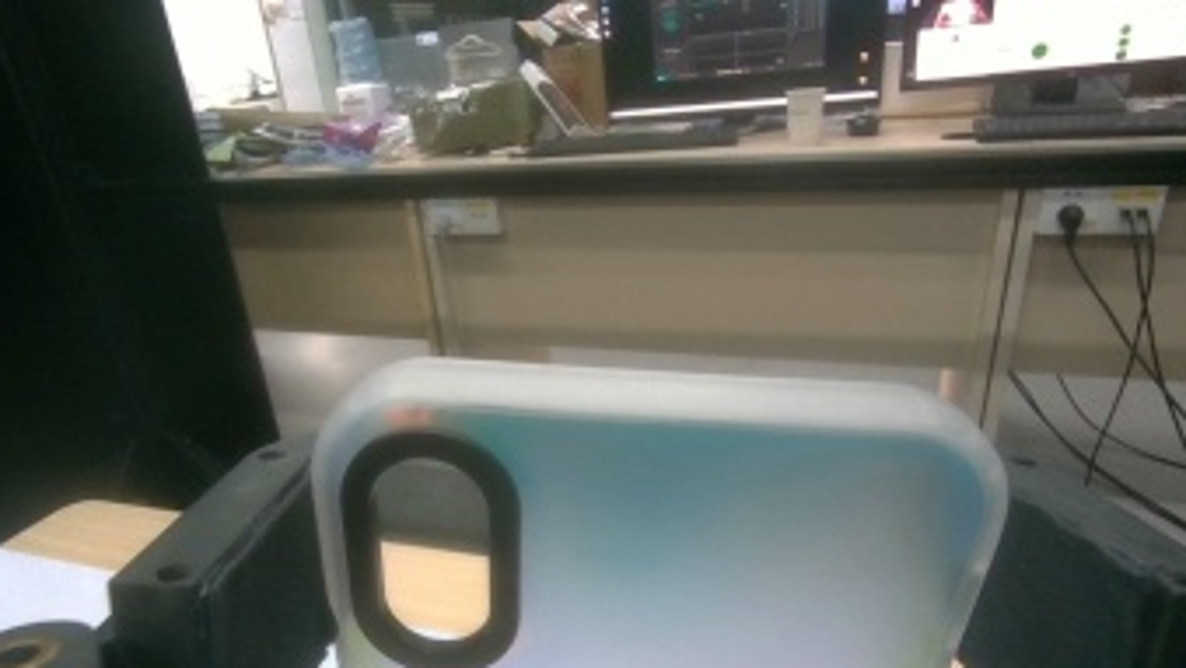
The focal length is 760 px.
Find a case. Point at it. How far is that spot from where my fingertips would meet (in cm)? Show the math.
Where the fingertips would meet: pixel (623, 465), depth ≈ 11.2 cm
Case: pixel (746, 522), depth ≈ 7.6 cm
Forward = object depth − fingertip depth = 7.6 − 11.2 = -3.6 cm
Right of the fingertips ≈ 0.9 cm
Down from the fingertips ≈ 0.4 cm
Total distance = √(forward² + right² + down²) = √((-3.6)² + 0.9² + 0.4²) = 3.7 cm
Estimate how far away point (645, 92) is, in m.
1.800
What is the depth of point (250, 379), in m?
1.483
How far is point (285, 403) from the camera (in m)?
2.474
